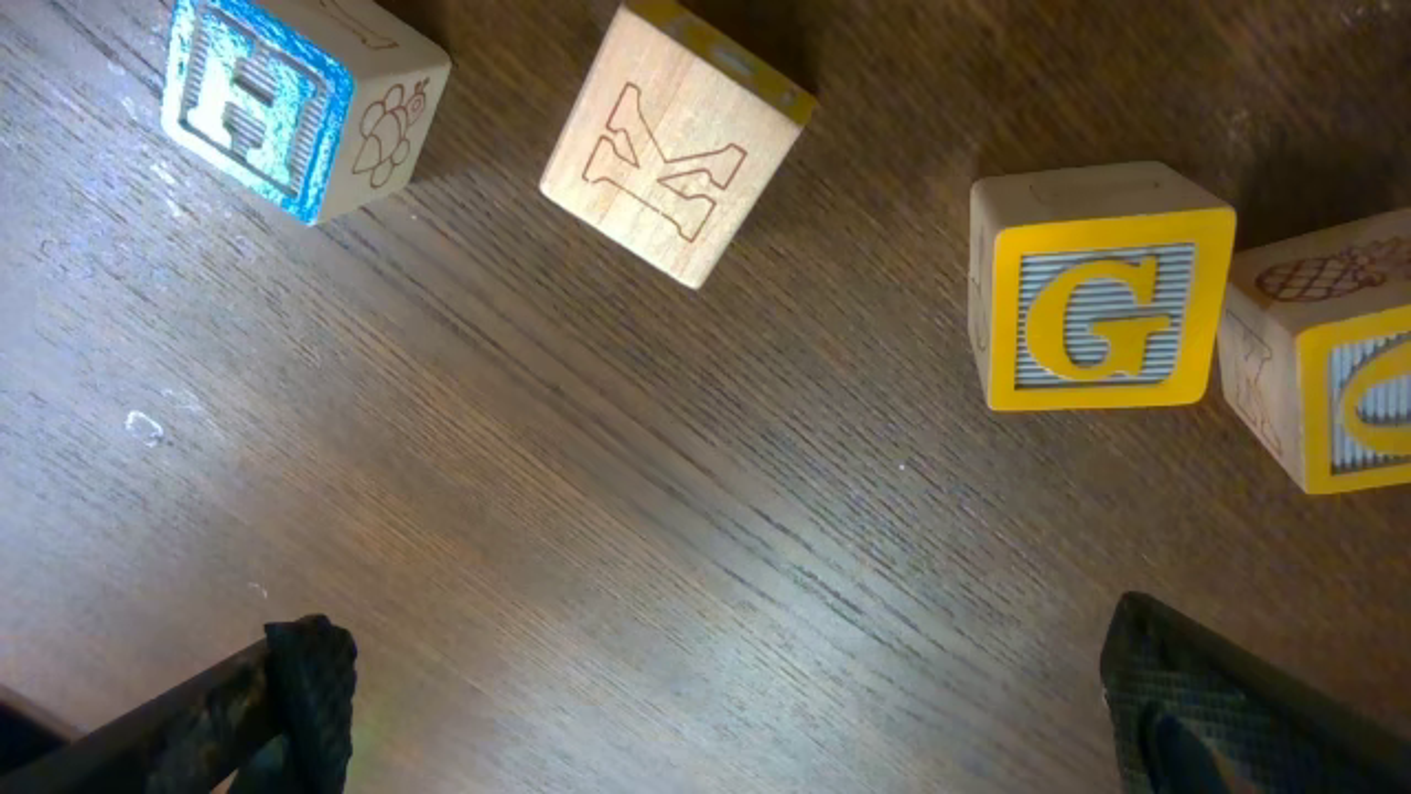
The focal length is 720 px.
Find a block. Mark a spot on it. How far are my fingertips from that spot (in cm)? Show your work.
Where the fingertips would meet: at (700, 652), depth ≈ 9.5 cm
Block: at (688, 117), depth ≈ 10.4 cm
Forward = object depth - fingertip depth = 10.4 - 9.5 = 0.9 cm
Right of the fingertips ≈ -0.2 cm
Down from the fingertips ≈ -7.4 cm
Total distance = sqrt(forward^2 + right^2 + down^2) = sqrt(0.9^2 + (-0.2)^2 + (-7.4)^2) = 7.5 cm
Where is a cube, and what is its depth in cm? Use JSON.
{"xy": [1099, 241], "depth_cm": 10.0}
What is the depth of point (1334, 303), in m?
0.10
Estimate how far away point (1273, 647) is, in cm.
16.1
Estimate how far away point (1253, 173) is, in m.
0.12
